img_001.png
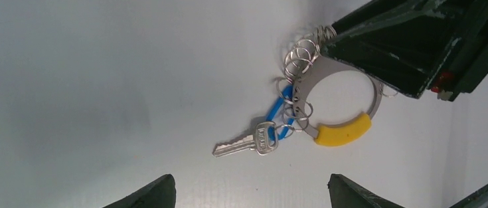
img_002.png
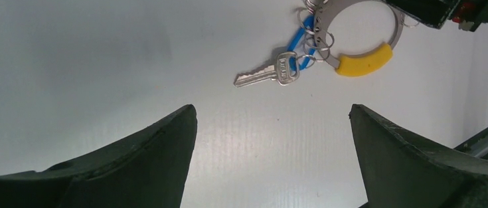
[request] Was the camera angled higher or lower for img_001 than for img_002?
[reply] higher
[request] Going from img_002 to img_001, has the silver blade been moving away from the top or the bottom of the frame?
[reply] the top
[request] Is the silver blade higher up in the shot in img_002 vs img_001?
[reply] yes
